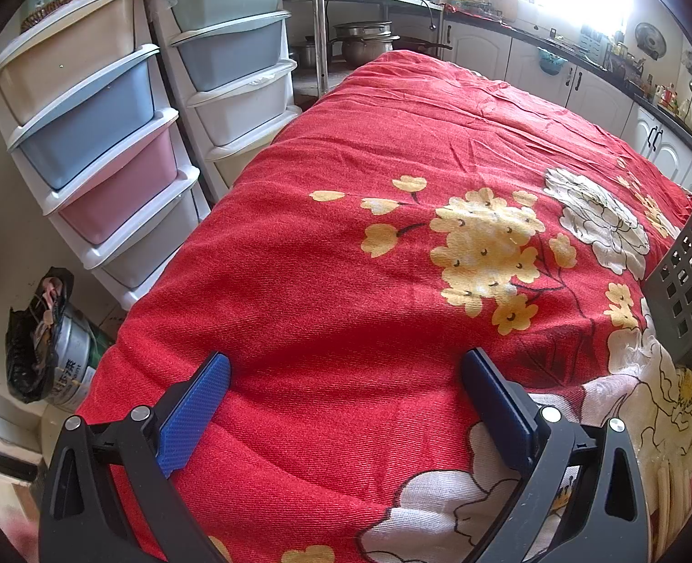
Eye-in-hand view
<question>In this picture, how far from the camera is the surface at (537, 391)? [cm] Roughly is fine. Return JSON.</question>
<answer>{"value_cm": 9}</answer>
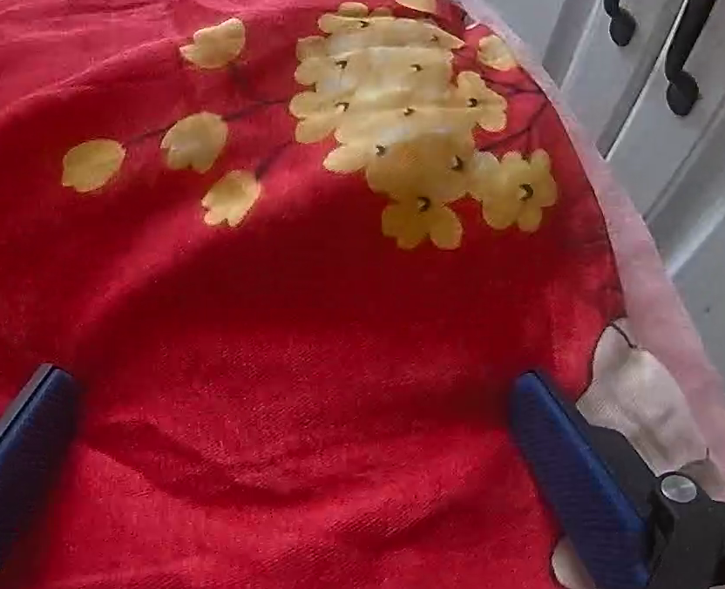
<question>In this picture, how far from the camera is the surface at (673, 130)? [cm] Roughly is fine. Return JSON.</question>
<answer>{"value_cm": 27}</answer>
